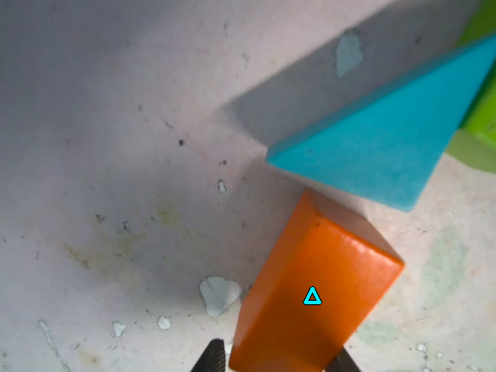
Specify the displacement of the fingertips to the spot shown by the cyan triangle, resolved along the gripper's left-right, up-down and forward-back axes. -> 10 mm right / 35 mm up / 13 mm back
